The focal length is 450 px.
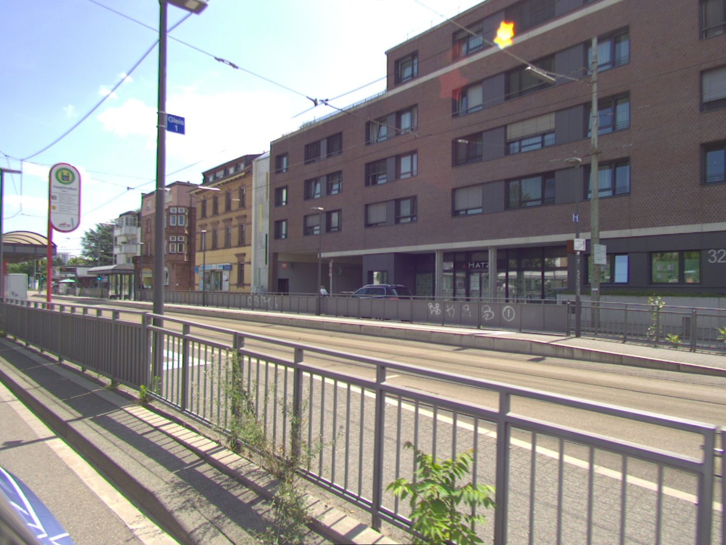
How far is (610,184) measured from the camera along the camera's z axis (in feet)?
67.5

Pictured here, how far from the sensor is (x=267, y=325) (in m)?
19.0

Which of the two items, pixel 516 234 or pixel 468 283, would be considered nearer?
pixel 516 234

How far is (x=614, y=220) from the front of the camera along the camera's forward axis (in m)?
20.0

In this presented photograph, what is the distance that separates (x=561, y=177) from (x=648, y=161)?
386cm

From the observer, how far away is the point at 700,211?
17.6 m

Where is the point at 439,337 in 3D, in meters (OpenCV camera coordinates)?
(2.12, 1.75, 12.45)

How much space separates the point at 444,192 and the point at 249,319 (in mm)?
13859

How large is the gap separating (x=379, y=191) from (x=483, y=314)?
738 inches

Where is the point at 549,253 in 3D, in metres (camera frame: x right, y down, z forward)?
(10.18, -1.02, 24.30)

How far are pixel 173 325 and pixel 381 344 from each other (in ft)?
36.6

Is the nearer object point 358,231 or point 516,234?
point 516,234

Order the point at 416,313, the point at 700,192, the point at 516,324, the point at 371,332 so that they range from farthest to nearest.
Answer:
the point at 700,192 > the point at 416,313 > the point at 371,332 > the point at 516,324

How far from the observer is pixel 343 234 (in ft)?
112

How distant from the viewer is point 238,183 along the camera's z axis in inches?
1844

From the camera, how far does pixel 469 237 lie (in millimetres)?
25763

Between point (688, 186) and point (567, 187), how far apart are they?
501 centimetres

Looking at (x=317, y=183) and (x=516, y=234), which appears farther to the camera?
(x=317, y=183)

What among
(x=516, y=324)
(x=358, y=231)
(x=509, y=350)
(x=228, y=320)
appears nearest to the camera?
(x=509, y=350)

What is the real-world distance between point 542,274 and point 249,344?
1772 cm

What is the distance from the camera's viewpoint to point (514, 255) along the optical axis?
2603cm

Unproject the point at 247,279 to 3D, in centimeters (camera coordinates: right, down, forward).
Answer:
(-1137, 67, 4517)

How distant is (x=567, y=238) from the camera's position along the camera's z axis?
21556 mm
